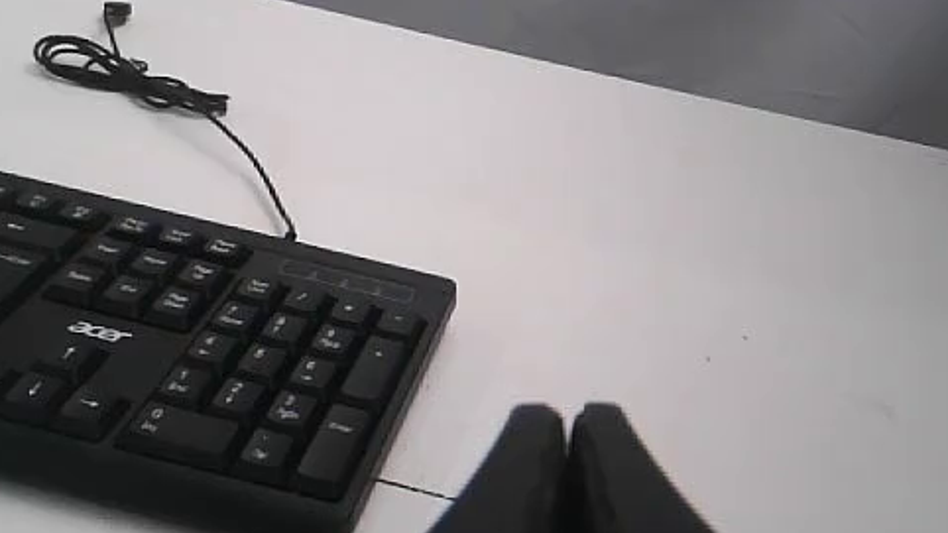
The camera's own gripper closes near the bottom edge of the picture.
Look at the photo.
Still short of the keyboard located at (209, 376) after the jaws advance 30 cm straight ahead? Yes or no? No
Which side of the fingers is the keyboard on, and how far over? 11.8 cm left
